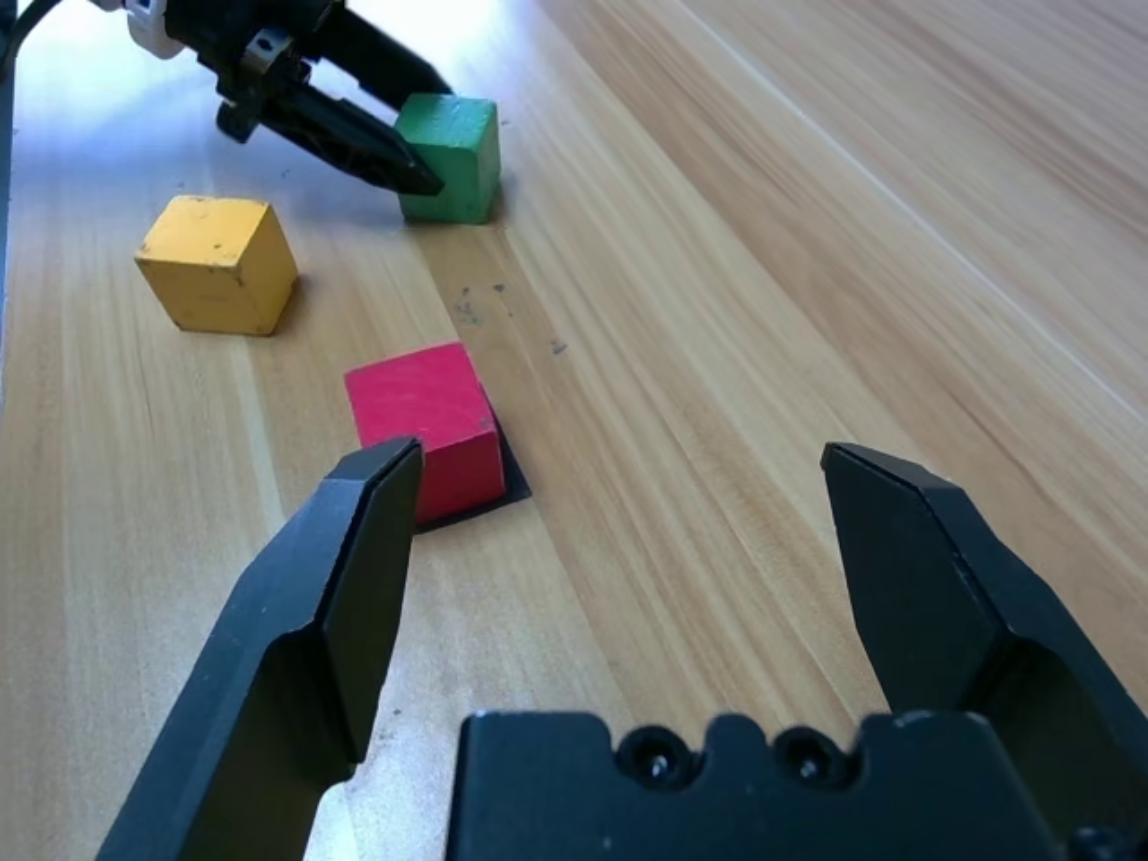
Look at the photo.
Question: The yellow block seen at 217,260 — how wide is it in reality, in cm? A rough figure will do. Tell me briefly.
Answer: Approximately 6 centimeters.

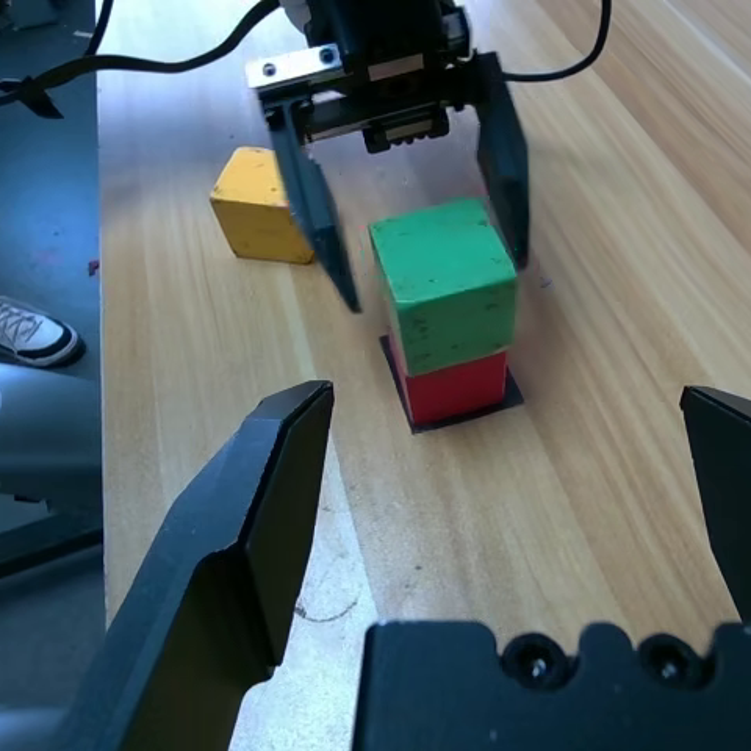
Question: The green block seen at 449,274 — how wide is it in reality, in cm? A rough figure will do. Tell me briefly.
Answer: Approximately 4 centimeters.

